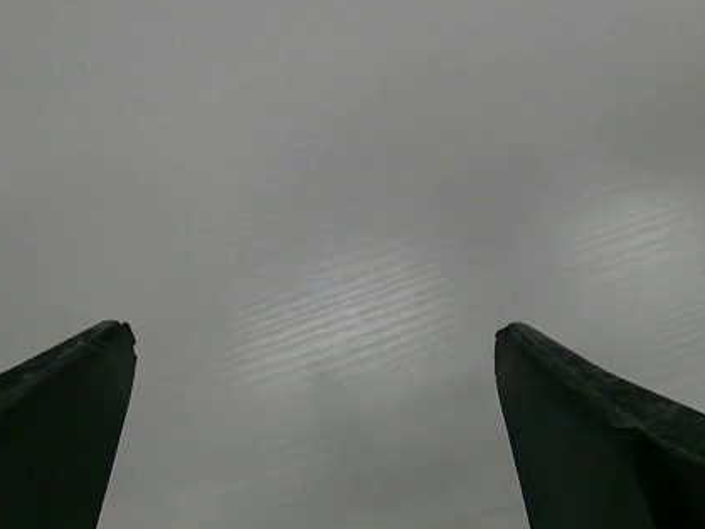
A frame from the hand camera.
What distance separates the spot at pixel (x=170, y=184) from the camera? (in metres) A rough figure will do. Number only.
0.30

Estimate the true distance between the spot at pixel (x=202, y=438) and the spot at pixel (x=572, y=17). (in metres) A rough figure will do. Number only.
0.25

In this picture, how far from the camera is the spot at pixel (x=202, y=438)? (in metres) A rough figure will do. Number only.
0.28

